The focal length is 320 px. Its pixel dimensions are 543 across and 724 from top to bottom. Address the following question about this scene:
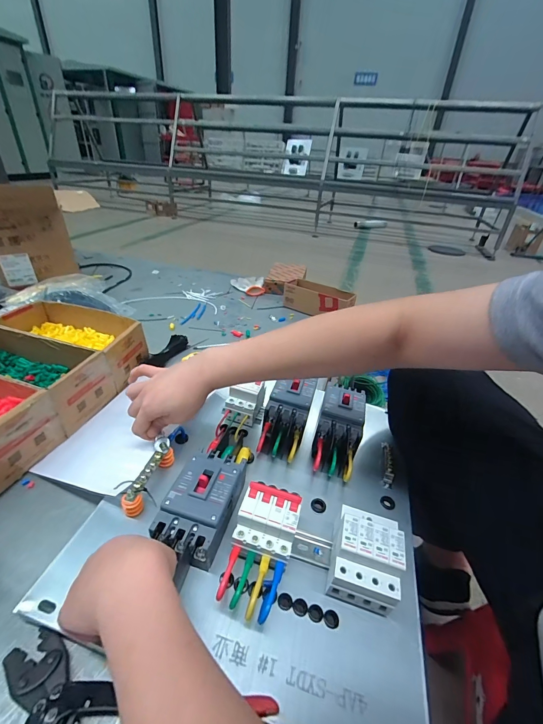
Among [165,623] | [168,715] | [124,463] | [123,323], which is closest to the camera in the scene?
[168,715]

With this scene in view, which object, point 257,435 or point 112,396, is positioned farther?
point 112,396

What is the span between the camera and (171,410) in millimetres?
454

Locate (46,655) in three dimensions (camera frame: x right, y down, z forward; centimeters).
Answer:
(-23.1, 30.1, 33.1)

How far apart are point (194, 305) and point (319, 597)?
91.4 centimetres

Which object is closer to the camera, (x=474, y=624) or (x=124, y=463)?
(x=124, y=463)

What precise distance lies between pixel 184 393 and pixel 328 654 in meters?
0.338

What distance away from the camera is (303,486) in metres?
0.501

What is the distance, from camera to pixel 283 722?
294mm

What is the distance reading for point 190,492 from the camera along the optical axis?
0.399 meters

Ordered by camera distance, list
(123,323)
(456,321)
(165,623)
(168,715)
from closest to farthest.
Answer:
(168,715) < (165,623) < (456,321) < (123,323)

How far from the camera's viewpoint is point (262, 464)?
0.522 meters

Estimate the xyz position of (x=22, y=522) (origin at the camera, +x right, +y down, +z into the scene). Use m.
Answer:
(-0.354, 0.228, 0.458)

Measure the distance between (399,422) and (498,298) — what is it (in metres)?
0.379

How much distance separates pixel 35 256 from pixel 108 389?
752mm

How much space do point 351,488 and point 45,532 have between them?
0.443 m

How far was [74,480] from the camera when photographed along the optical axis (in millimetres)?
474

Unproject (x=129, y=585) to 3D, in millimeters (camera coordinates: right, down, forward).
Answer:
(-111, 173, 250)

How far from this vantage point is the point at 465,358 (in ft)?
1.135

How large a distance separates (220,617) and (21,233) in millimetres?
1212

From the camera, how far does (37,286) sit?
1.042 m

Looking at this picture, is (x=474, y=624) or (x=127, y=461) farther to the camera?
(x=474, y=624)

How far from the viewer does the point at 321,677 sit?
32.2 cm
